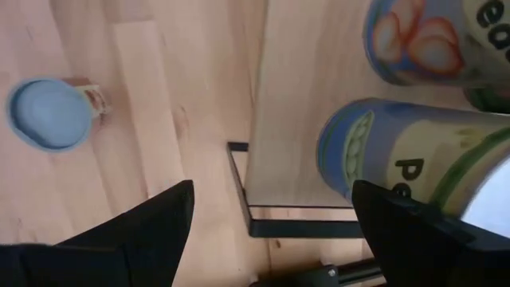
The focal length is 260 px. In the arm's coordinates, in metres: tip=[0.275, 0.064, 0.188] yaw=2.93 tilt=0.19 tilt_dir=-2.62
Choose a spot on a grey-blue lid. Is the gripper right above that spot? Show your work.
Grey-blue lid: at (49, 108)
Going straight down, the gripper lands at: (257, 155)
Offset right in the image ~ -0.164 m
Offset up in the image ~ 0.024 m
Image right, in the arm's axes = (cos(yaw), sin(yaw)) = (cos(2.93), sin(2.93)) = (-0.978, 0.210)
Image up, in the arm's axes = (-sin(yaw), cos(yaw)) = (-0.210, -0.978)
Move = offset right * image right + offset up * image up = -0.164 * (-0.978, 0.210) + 0.024 * (-0.210, -0.978) = (0.155, -0.058) m
Goal = tip + move = (0.275, 0.064) + (0.155, -0.058) = (0.430, 0.006) m
Length of the move = sqrt(0.155**2 + (-0.058)**2) = 0.165 m
Lined up (within 0.02 m)? 0.165 >= 0.02, so no
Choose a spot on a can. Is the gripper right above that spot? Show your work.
Can: at (429, 47)
Going straight down, the gripper lands at: (257, 155)
Offset right in the image ~ 0.071 m
Offset up in the image ~ 0.059 m
Image right, in the arm's axes = (cos(yaw), sin(yaw)) = (cos(2.93), sin(2.93)) = (-0.978, 0.210)
Image up, in the arm's axes = (-sin(yaw), cos(yaw)) = (-0.210, -0.978)
Move = offset right * image right + offset up * image up = 0.071 * (-0.978, 0.210) + 0.059 * (-0.210, -0.978) = (-0.082, -0.043) m
Goal = tip + move = (0.275, 0.064) + (-0.082, -0.043) = (0.193, 0.021) m
Length of the move = sqrt((-0.082)**2 + (-0.043)**2) = 0.093 m
Lined up (within 0.02 m)? 0.093 >= 0.02, so no
